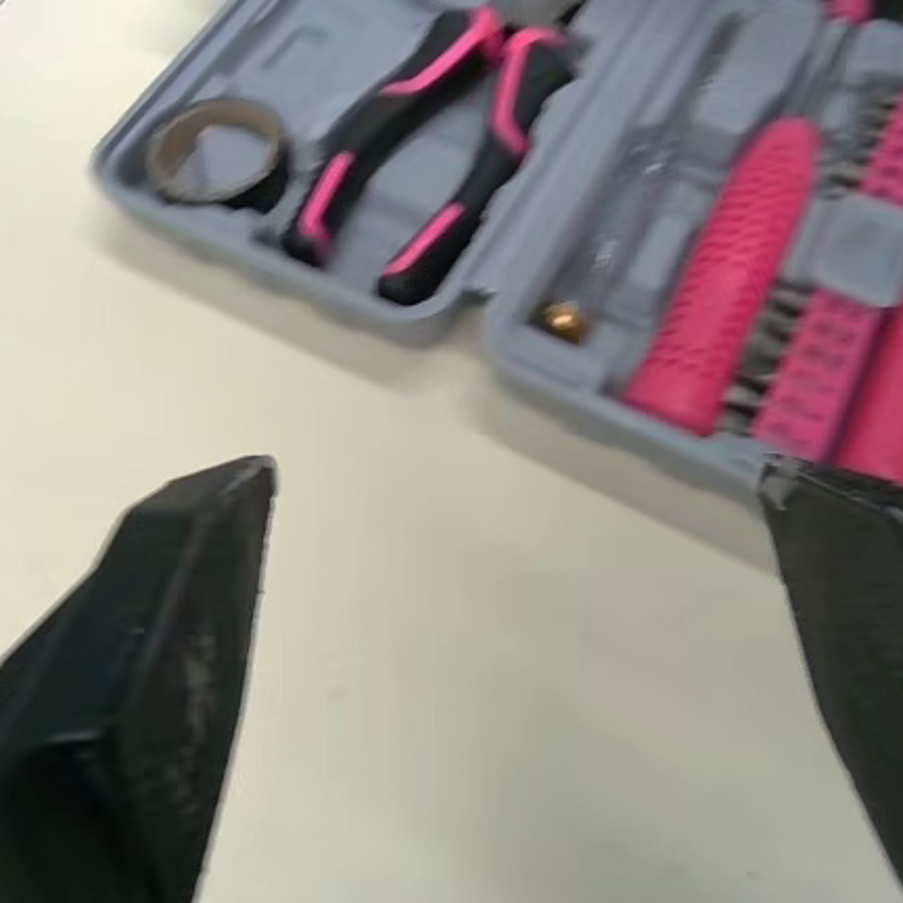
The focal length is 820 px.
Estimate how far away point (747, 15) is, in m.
0.249
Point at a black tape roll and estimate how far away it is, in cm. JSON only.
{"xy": [174, 141], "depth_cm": 23.8}
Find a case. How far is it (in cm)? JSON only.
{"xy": [322, 15], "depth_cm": 26.3}
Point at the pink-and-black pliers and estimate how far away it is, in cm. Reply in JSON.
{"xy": [513, 34], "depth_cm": 25.3}
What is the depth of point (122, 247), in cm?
24.2
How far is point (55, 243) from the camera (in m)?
0.245
